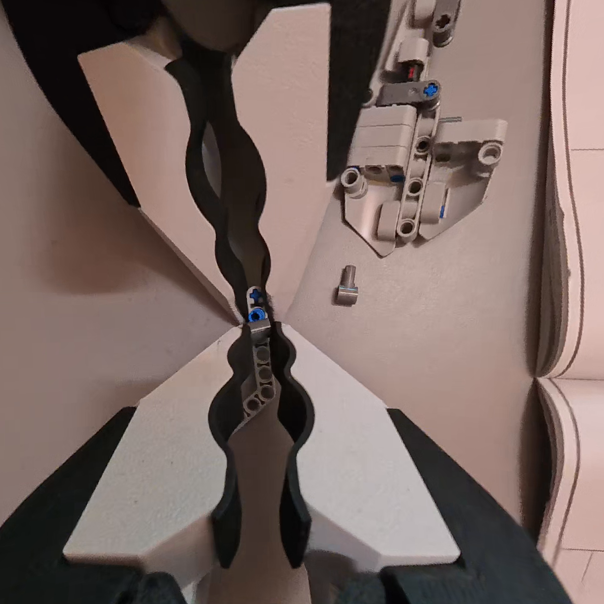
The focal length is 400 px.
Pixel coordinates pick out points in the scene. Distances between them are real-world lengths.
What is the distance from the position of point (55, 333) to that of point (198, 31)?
0.13 m

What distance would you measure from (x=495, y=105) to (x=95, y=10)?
0.15m

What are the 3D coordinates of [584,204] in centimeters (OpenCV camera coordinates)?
(10.7, -3.4, 17.5)

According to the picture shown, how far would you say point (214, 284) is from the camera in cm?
14.7

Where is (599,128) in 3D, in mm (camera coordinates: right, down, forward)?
(115, -65, 185)

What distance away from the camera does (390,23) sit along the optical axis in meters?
0.19

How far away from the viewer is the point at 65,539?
0.06m

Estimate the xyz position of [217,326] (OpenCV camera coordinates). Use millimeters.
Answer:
(-38, 12, 174)

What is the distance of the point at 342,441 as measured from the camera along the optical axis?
8.2 centimetres

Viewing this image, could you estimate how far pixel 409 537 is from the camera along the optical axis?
63 millimetres

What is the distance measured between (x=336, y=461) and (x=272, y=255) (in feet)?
0.27

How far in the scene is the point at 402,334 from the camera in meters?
0.18

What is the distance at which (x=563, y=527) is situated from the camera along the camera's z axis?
0.516 ft

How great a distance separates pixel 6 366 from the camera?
0.548ft

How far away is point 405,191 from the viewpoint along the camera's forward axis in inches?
6.82

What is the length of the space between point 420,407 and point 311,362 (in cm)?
8.4
